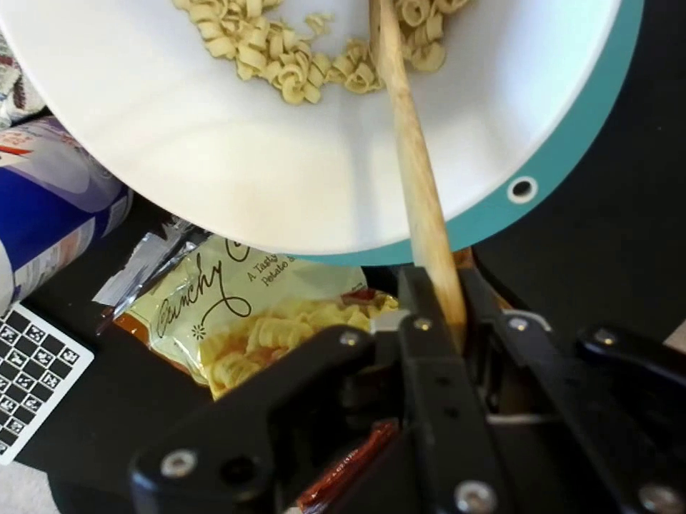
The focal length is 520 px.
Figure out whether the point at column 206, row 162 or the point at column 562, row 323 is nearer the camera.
The point at column 206, row 162, I think.

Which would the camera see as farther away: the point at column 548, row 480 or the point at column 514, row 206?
Looks like the point at column 514, row 206.

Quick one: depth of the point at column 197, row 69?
About 32.4 cm.

